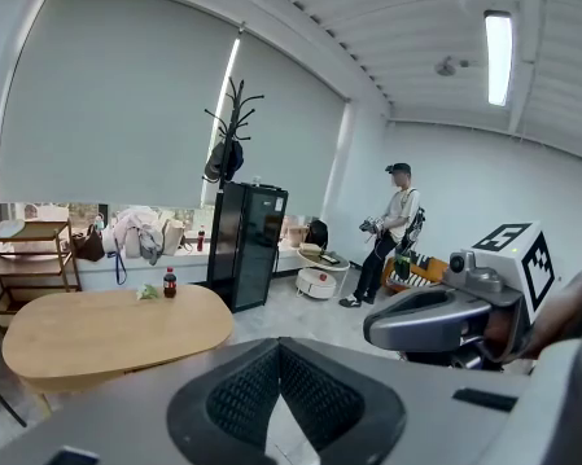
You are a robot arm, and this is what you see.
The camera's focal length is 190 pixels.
Given 1 metre, is the table near column 116, row 327 nearer the camera than that?
Answer:
yes
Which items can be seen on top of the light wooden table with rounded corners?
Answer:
A bottle of dark drink with a red label and a small green and white item are on the table.
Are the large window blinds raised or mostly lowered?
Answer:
Mostly lowered
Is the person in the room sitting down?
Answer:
No, the person is standing.
